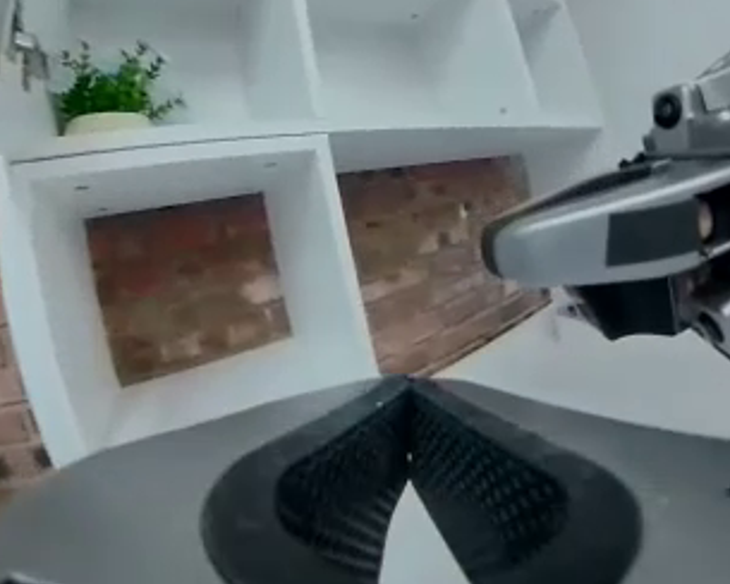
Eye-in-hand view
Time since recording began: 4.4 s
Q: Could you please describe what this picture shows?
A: A robot's wrist camera looks past dark gripper fingers at a white shelving unit with a leafy green plant on it, brick showing behind two of the compartments, and another grey and black robotic part on the right.
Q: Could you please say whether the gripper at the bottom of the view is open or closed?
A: The gripper looks closed, with its fingertips meeting.
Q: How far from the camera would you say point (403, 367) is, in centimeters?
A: Approximately 76.8 centimetres.
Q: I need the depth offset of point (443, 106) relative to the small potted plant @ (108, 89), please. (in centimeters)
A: Looks like 32.1 centimetres.
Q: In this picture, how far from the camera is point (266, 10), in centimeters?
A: 36.4 centimetres or so.
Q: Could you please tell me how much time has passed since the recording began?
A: 4.4 seconds
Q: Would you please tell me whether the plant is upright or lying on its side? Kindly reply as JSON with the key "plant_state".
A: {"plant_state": "upright"}
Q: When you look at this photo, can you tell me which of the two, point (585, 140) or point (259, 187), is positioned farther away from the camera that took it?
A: Point (585, 140) is the farther one.
